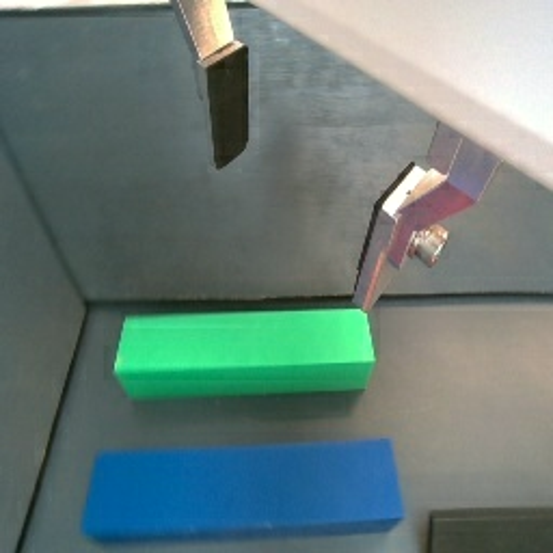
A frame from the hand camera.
Prompt: Tell me the distance from the camera to point (165,467). [m]
Response: Around 0.220 m.

Prompt: What's the distance from my viewpoint to point (372,363), in m?
Response: Around 0.258 m.

Prompt: From the camera, how far is point (299,74), in m?
Response: Around 0.303 m.

Prompt: Tell me how far it is between point (145,437) and point (165,467). [m]
Response: Around 0.056 m.

Prompt: Point (189,87) is less than 0.6 m from camera, true? True or false?
Response: True.

